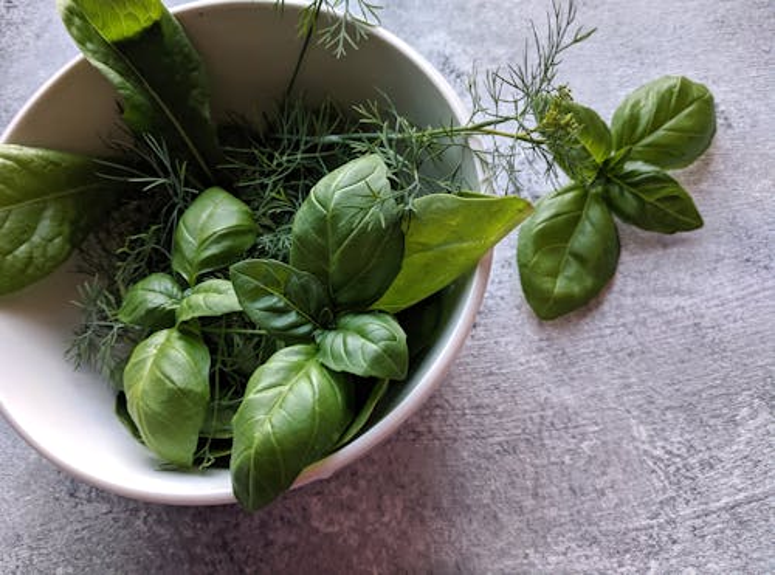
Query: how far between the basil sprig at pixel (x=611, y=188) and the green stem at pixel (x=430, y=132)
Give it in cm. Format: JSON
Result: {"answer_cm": 12.3}
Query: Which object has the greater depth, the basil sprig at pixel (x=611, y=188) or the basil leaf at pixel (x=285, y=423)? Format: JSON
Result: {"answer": "basil sprig"}
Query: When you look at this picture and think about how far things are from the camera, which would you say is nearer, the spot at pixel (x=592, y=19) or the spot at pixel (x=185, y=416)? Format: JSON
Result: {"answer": "spot at pixel (x=185, y=416)"}
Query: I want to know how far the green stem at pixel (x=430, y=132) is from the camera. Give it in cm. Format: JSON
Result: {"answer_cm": 47.4}
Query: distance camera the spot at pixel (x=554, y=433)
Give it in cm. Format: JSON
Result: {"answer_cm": 56.2}
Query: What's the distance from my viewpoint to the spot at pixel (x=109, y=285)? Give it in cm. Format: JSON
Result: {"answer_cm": 52.5}
